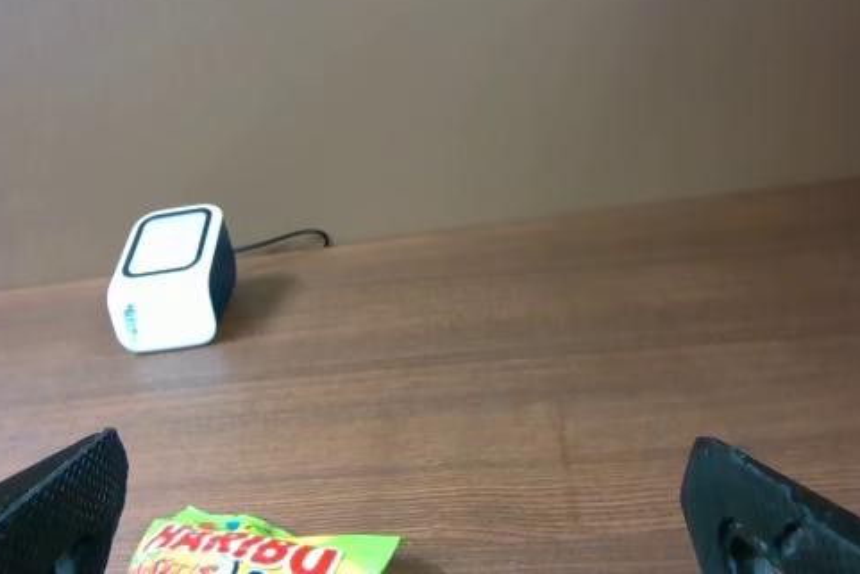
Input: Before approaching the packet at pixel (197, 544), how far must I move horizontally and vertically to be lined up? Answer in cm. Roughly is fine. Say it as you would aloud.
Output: Left by ten centimetres, then down by seventeen centimetres.
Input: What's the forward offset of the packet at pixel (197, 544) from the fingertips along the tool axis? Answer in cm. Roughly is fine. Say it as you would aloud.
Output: Twelve centimetres.
